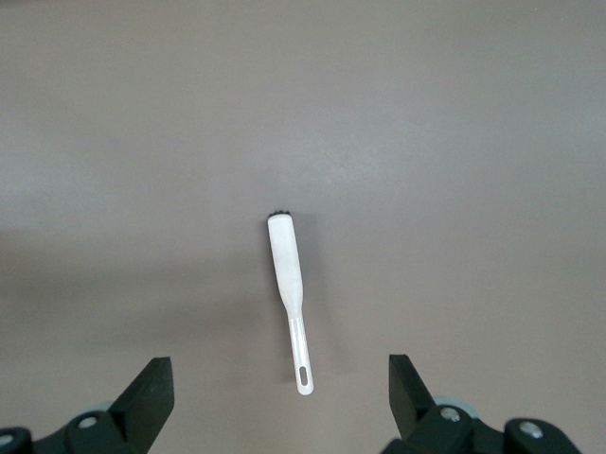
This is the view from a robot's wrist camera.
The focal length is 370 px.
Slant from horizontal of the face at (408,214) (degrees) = 0
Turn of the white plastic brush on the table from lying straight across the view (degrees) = 81
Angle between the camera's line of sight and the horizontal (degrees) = 85
